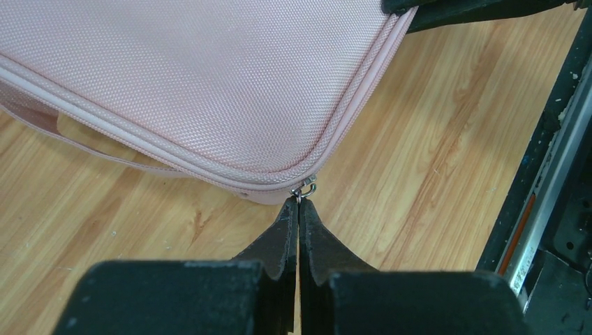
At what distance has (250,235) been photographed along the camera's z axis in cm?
22.6

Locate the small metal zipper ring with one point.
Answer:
(305, 189)

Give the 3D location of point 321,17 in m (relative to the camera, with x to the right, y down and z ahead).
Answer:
(0.010, -0.079, 0.154)

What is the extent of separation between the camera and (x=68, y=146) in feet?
0.74

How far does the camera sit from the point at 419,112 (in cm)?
26.1

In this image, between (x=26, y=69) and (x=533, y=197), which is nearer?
(x=26, y=69)

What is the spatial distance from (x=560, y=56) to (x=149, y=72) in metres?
0.36

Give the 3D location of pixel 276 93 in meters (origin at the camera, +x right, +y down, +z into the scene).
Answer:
(-0.012, -0.035, 0.137)

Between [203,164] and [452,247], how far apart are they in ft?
0.69

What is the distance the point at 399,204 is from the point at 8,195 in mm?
290

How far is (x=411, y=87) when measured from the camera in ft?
0.87

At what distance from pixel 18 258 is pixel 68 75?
0.16 meters

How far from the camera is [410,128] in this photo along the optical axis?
25.7 cm

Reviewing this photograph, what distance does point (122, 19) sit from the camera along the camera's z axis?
0.14 metres

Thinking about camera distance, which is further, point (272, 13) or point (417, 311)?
point (272, 13)

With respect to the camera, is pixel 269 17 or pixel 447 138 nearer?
pixel 269 17

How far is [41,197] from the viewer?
8.50 inches

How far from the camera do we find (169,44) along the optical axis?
0.14m

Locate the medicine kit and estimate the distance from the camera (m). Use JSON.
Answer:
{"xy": [209, 77], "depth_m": 0.134}
